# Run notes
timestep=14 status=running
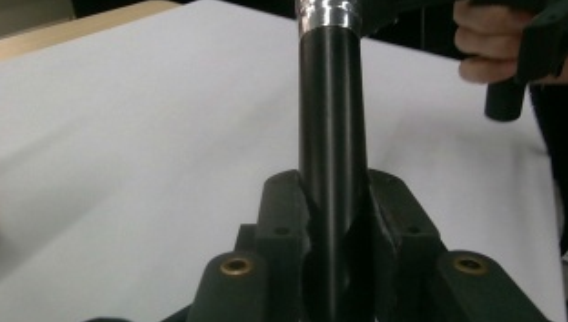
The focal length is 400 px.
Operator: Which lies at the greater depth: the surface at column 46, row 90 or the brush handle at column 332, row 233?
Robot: the surface at column 46, row 90
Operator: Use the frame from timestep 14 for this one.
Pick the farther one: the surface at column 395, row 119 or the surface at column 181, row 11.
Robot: the surface at column 181, row 11
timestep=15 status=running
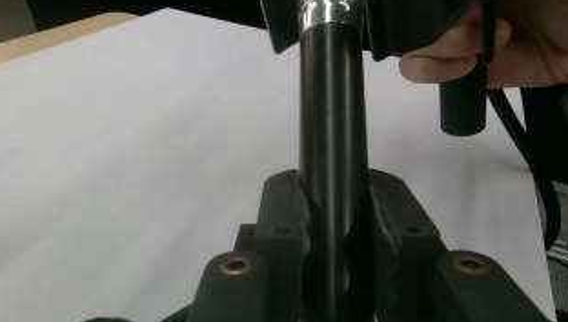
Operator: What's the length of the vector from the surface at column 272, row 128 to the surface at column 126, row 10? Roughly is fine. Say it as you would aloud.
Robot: one thousand one hundred eighty-three millimetres
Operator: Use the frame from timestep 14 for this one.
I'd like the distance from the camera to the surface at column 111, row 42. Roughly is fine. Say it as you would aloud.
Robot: four hundred fifty-one millimetres
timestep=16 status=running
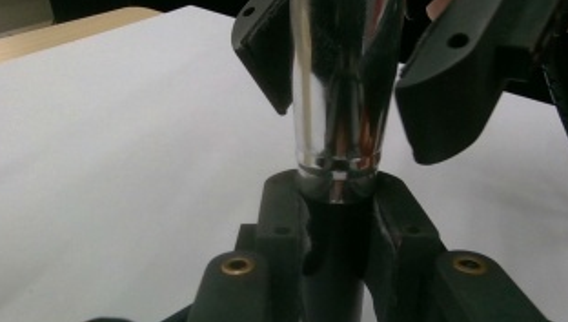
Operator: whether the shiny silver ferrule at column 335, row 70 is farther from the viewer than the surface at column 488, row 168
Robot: nope
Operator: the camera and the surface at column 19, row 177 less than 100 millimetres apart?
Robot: nope
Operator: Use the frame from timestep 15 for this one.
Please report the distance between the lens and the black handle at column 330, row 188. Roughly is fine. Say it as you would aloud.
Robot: eighty-seven millimetres
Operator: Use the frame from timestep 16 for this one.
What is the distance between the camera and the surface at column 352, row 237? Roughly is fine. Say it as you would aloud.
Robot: eighty-six millimetres
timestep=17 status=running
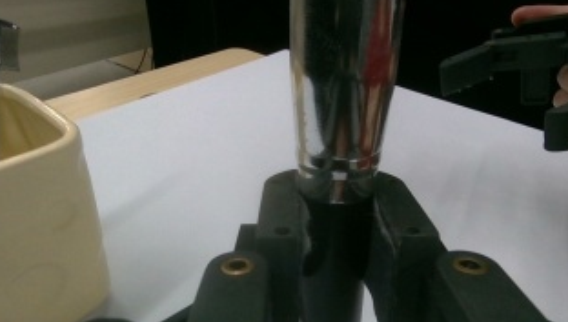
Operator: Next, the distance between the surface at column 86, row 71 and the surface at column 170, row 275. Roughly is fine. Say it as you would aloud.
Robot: one thousand seven hundred twenty-seven millimetres
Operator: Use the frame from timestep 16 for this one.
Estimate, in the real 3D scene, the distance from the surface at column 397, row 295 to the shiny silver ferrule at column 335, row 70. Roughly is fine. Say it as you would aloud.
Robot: forty-three millimetres
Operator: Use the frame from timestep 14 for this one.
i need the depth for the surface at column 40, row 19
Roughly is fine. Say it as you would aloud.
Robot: one thousand five hundred ninety-three millimetres
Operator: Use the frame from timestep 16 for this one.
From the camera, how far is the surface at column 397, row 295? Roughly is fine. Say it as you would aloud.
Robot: seventy-two millimetres
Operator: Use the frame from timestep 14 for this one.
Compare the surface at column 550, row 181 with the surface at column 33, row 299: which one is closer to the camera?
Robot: the surface at column 33, row 299
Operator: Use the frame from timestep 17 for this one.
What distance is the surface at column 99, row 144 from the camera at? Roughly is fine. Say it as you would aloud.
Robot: three hundred sixty millimetres
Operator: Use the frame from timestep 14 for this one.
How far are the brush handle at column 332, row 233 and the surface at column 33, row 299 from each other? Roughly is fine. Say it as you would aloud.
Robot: one hundred seventy-seven millimetres
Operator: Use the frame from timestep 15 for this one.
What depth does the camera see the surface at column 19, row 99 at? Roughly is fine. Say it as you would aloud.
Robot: three hundred forty-three millimetres
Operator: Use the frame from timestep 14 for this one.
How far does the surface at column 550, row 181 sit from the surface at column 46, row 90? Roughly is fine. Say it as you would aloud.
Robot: four hundred thirty-eight millimetres
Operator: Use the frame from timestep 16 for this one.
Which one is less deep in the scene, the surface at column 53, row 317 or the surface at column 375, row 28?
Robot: the surface at column 375, row 28
